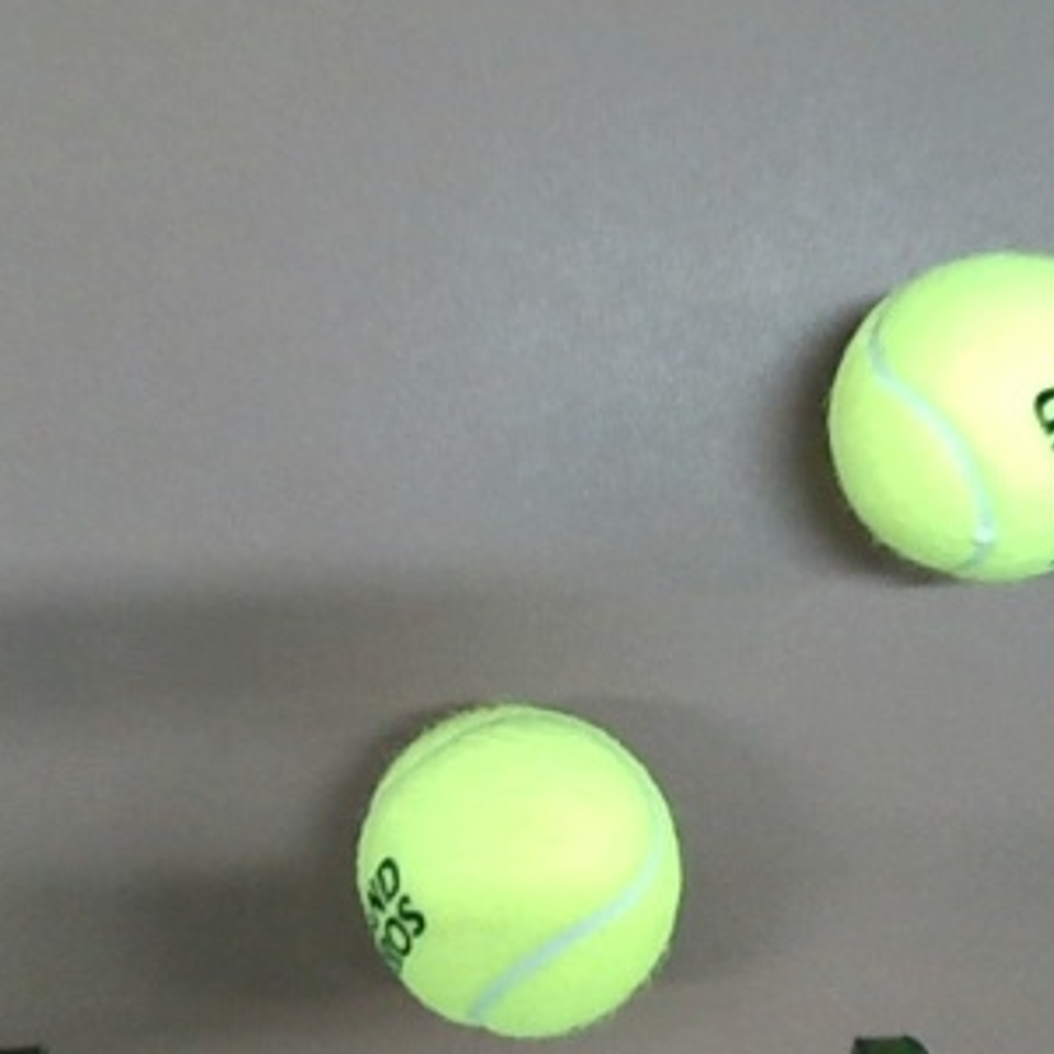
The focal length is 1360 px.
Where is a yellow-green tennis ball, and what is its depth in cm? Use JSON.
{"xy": [516, 852], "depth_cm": 26.4}
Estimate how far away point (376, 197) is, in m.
0.309
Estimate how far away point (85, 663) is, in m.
0.315
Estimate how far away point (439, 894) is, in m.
0.265
